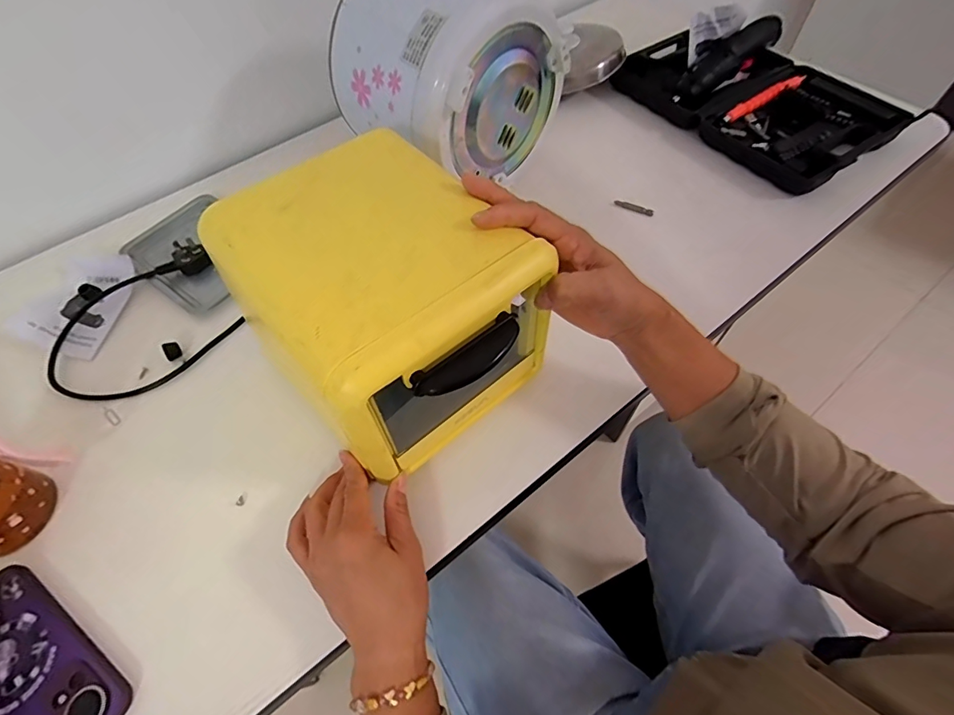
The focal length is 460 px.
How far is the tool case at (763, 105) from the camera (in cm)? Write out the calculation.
Opposite edges: (610, 79), (914, 119)
True span ~ 42.1 cm
Span in pixels = sqrt((914 - 610)**2 + (119 - 79)**2) = 307 px
Distance = focal length * true span / span in pixels = 460 * 42.1 / 307 = 63.1 cm
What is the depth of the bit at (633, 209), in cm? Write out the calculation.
Opposite edges: (613, 201), (653, 214)
True span ~ 5.1 cm
Span in pixels = sqrt((653 - 613)**2 + (214 - 201)**2) = 42 px
Distance = focal length * true span / span in pixels = 460 * 5.1 / 42 = 55.9 cm
